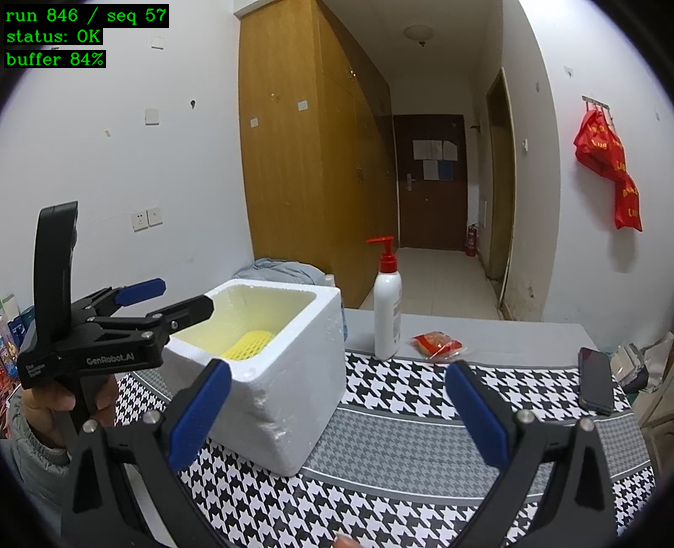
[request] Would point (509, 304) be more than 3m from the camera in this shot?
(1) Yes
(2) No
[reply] 2
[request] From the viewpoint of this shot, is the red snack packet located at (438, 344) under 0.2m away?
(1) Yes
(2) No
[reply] 2
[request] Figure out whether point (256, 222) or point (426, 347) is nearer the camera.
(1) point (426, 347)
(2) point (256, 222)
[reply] 1
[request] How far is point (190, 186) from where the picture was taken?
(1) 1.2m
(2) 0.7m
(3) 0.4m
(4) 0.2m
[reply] 1
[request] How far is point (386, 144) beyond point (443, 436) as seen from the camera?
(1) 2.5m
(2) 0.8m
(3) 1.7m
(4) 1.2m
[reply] 1
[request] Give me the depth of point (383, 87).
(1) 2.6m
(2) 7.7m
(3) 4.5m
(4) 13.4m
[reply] 1
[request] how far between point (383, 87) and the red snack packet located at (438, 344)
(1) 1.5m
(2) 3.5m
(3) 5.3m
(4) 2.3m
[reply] 2
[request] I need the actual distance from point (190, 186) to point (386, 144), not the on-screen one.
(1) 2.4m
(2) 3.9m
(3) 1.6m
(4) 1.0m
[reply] 1
